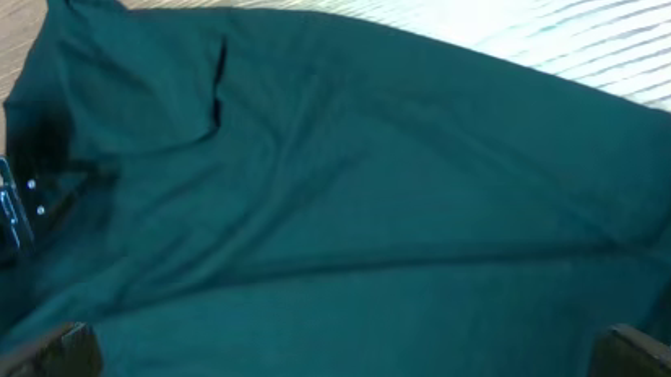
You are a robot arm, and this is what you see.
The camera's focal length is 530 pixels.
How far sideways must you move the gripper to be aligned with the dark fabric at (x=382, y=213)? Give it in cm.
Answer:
2.8cm right
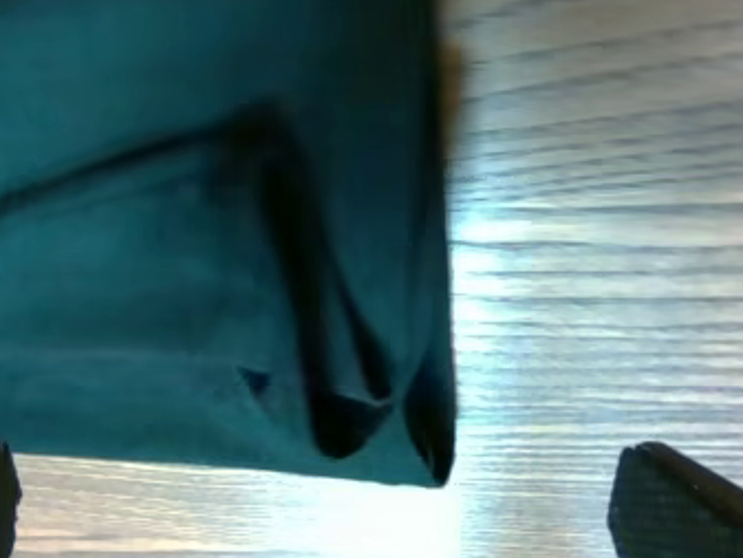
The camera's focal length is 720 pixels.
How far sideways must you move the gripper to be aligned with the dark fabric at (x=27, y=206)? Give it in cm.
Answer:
7.7cm left
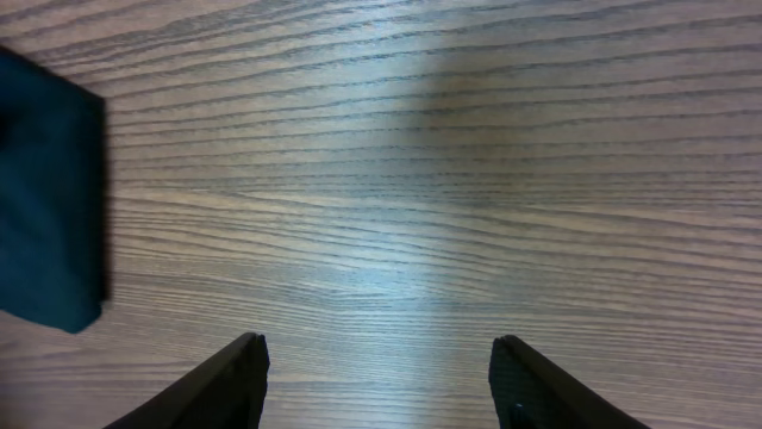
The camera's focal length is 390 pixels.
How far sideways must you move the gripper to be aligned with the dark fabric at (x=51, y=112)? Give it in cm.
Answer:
20.6cm left
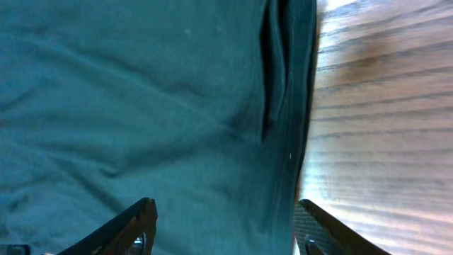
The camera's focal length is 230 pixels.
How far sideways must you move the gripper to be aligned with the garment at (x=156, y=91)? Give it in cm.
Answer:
5.1cm left
